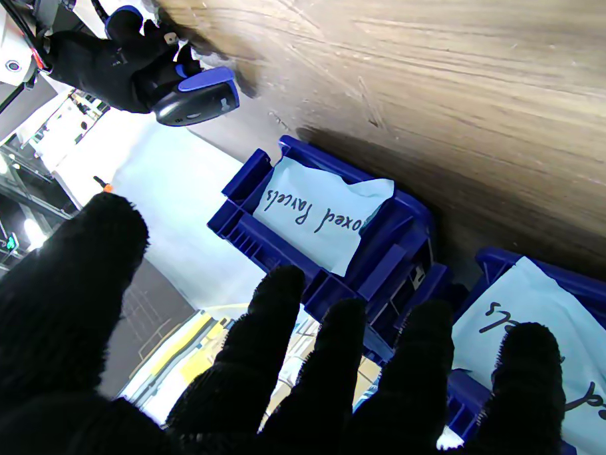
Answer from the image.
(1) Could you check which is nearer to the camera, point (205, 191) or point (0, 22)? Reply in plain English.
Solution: The closer one is point (0, 22).
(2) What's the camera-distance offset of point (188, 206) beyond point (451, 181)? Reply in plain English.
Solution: Roughly 639 mm.
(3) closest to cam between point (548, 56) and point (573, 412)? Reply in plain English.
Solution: Point (548, 56) sits closer.
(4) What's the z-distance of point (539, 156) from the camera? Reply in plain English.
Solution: 198 mm or so.
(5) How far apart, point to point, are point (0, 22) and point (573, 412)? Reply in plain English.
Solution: Best guess: 522 mm.
